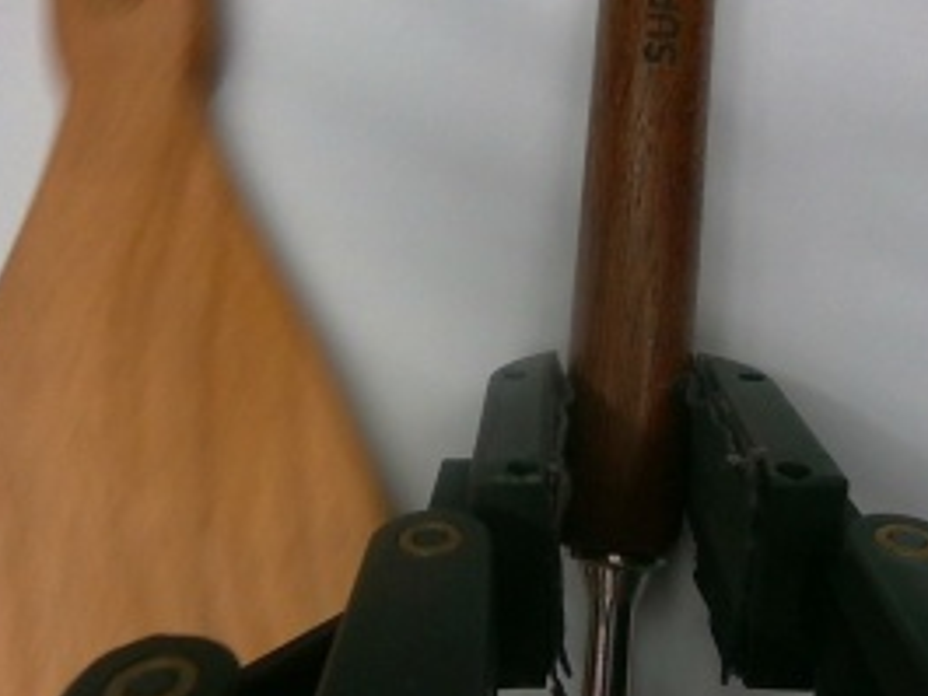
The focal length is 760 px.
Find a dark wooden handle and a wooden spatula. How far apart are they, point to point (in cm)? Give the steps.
Dark wooden handle: at (649, 92), depth ≈ 9.7 cm
Wooden spatula: at (145, 498), depth ≈ 10.7 cm
Offset in the image plane ≈ 8.8 cm
Depth offset = 10.7 - 9.7 = 1.0 cm
Total distance = √(offset in the image plane² + depth offset²) = √(8.8² + 1.0²) = 8.9 cm
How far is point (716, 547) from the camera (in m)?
0.084
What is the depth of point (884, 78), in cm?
12.4
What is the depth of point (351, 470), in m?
0.108
